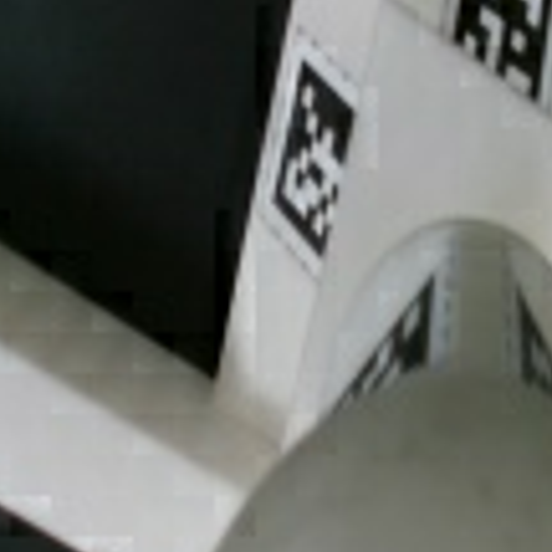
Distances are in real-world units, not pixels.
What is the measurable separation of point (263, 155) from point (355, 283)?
0.196 feet

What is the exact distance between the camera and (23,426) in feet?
0.595

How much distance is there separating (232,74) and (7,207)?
58 millimetres

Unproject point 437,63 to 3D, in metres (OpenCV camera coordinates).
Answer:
(0.026, -0.019, 0.130)

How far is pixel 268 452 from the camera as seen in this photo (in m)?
0.194

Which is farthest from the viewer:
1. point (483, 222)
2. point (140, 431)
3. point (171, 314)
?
point (171, 314)

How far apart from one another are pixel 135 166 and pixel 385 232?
85mm

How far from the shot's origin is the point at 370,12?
6.80 inches

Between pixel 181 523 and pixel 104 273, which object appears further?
pixel 104 273

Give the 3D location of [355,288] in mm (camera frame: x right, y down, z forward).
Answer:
(13, 1, 136)

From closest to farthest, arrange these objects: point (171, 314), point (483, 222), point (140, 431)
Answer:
point (483, 222)
point (140, 431)
point (171, 314)

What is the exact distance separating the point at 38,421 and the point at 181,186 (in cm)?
4.6

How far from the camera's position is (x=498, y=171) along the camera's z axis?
0.432 feet

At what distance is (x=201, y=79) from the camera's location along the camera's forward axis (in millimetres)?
197

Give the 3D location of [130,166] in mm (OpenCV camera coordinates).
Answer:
(-35, -15, 202)

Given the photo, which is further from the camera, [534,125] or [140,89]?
[140,89]

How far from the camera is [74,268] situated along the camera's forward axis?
207 millimetres

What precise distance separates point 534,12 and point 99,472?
0.110m

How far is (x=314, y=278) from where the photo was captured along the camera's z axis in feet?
0.609

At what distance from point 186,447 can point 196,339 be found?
0.028 metres

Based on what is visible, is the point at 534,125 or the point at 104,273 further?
the point at 104,273

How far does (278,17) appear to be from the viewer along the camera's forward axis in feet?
0.634

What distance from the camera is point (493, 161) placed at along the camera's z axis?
132 mm
